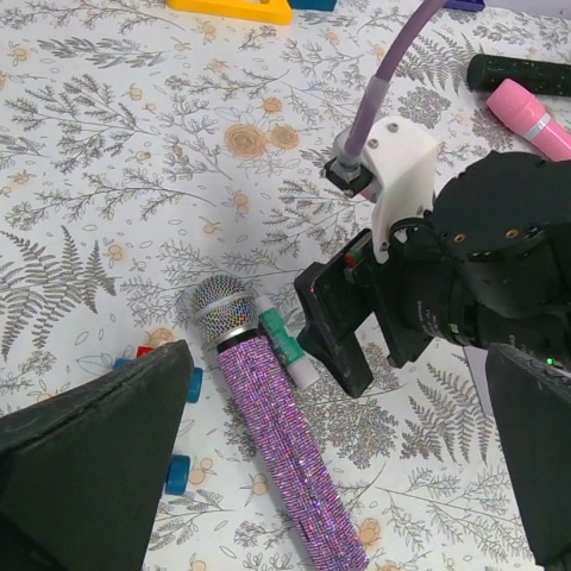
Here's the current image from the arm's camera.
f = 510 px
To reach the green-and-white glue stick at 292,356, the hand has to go left.
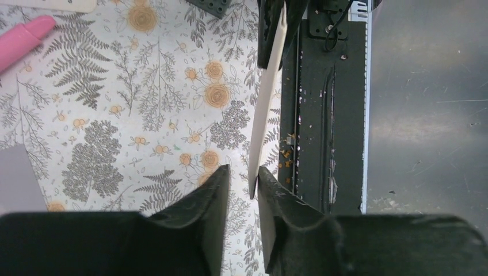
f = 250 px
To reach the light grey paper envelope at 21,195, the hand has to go left.
